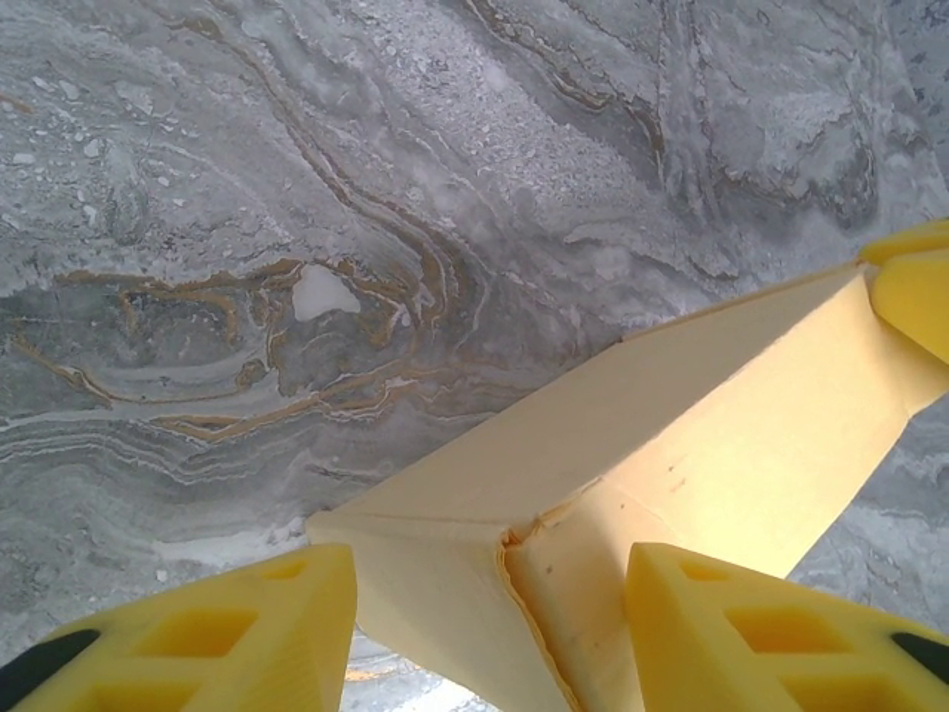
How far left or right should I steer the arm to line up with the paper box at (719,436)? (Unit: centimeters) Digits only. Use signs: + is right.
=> 4.5
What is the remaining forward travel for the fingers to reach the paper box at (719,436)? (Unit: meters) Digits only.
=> 0.027
